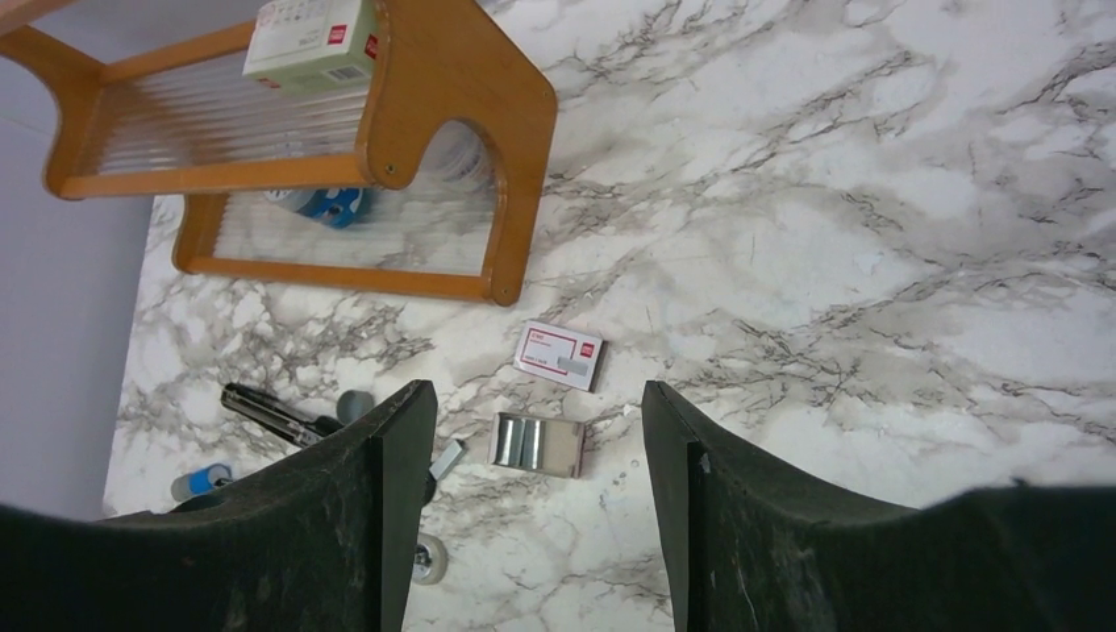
Question: Does a 1.8 cm opening suffice to grasp the red-and-white box across its width?
Answer: No

